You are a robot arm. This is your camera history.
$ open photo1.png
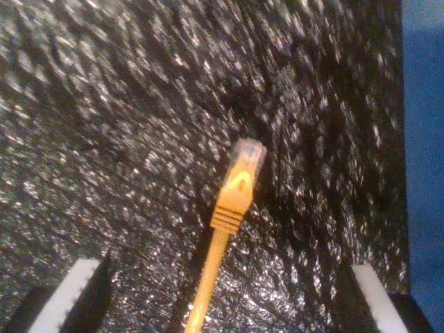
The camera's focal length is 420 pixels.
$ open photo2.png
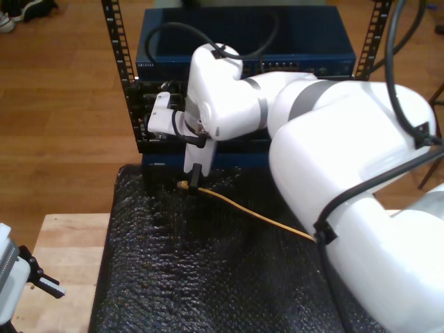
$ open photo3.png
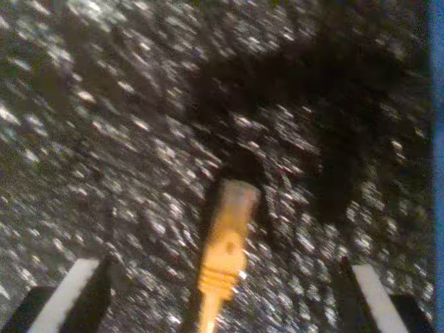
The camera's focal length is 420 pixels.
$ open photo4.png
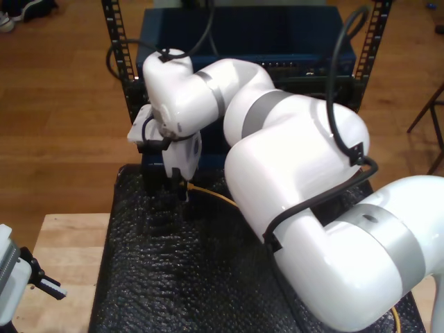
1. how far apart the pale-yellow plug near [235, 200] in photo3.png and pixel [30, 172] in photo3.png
Approximately 68mm.
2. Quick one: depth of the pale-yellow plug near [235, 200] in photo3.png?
That's 138mm.
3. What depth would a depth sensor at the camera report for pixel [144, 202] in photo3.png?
Approximately 147mm.
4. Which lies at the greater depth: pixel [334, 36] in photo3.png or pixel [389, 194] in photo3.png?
Pixel [389, 194] in photo3.png is more distant.
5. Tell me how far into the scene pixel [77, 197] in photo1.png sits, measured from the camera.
The camera is 177mm from pixel [77, 197] in photo1.png.
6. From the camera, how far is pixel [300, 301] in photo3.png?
The depth is 168mm.
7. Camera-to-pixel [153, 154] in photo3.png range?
It's roughly 139mm from the lens.
